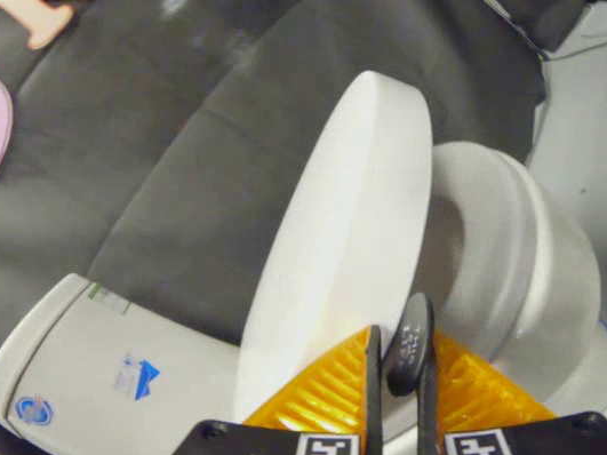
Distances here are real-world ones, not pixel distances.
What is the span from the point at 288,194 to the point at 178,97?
0.282 metres

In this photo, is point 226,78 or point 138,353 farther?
point 226,78

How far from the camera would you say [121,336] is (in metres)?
0.408

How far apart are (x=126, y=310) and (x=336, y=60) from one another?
602 mm

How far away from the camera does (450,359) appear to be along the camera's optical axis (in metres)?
0.109

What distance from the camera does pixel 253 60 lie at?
61.4cm

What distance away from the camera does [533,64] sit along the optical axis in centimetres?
66.5

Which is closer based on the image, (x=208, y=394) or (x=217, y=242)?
(x=208, y=394)

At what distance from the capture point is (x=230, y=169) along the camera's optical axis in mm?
642

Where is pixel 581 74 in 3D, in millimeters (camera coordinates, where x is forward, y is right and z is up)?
(552, 557, 359)

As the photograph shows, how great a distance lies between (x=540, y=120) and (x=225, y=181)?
25.84 inches

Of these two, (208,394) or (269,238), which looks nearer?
(208,394)

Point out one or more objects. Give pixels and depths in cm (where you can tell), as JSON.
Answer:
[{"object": "toilet lid", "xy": [343, 244]}, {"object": "pale floor", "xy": [606, 140], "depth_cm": 43.8}]

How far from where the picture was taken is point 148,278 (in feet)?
2.101

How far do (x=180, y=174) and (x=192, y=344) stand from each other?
0.322 metres

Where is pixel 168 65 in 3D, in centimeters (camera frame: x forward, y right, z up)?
(58.5, -26.0, 31.3)

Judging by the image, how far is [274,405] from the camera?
0.095 metres

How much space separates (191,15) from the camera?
0.567 meters
